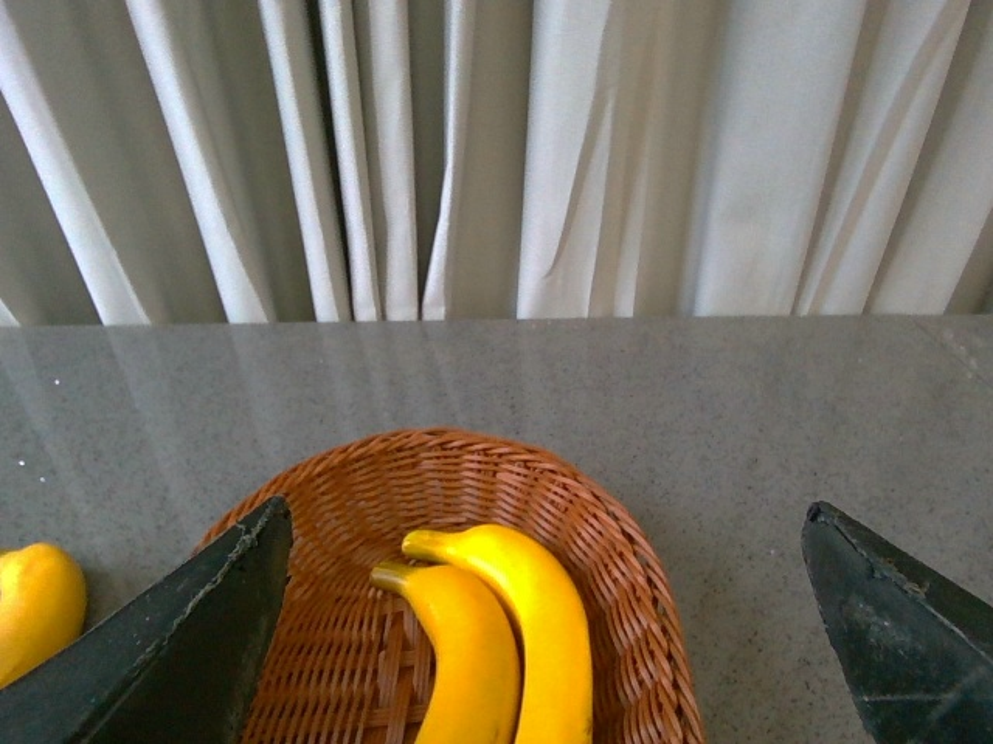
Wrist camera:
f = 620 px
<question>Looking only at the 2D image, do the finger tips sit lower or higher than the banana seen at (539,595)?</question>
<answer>higher</answer>
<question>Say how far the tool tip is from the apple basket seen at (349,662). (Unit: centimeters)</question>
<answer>25.9 centimeters</answer>
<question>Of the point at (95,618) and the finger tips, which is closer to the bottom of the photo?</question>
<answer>the point at (95,618)</answer>
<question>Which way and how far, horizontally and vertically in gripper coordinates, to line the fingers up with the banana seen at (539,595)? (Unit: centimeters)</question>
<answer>1.2 centimeters to the right / 17.2 centimeters down</answer>
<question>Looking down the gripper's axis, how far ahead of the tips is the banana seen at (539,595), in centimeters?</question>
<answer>13.1 centimeters</answer>
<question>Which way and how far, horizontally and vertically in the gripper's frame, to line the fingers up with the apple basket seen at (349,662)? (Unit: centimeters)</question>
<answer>8.3 centimeters to the left / 21.2 centimeters down</answer>
